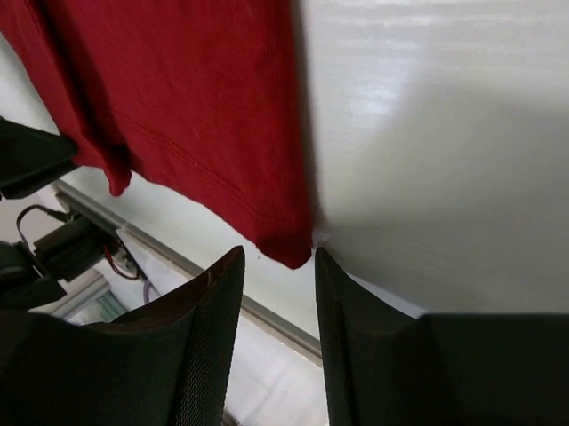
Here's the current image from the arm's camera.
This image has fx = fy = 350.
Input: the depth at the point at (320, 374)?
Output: 21.6 cm
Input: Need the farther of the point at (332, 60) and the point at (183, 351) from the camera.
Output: the point at (332, 60)
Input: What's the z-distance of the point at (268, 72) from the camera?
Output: 10.4 cm
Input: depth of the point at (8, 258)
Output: 36.0 cm
